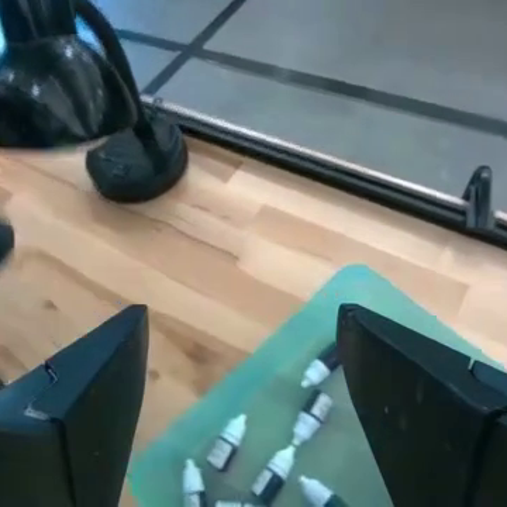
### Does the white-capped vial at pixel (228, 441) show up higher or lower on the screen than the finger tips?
lower

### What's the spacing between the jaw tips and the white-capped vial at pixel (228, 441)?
12.1 inches

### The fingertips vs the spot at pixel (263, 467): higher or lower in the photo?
higher

